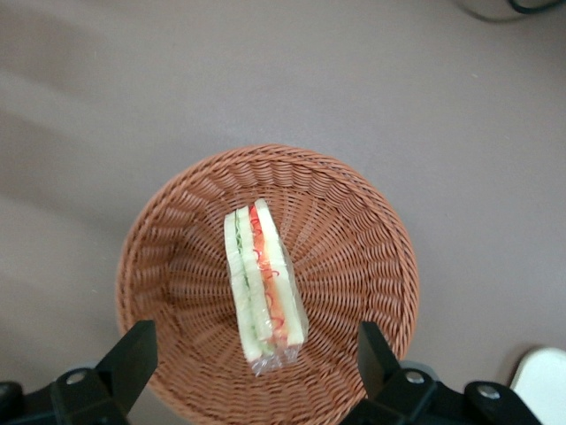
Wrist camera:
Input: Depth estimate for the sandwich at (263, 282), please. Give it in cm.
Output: Approximately 28.2 cm
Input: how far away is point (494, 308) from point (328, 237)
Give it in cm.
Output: Approximately 22.1 cm
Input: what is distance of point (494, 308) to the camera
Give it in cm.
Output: Approximately 40.3 cm
